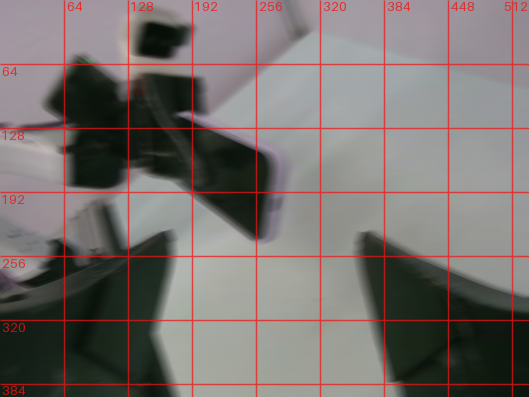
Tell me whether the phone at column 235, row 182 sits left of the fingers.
yep
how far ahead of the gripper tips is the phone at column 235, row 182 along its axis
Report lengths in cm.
9.0 centimetres
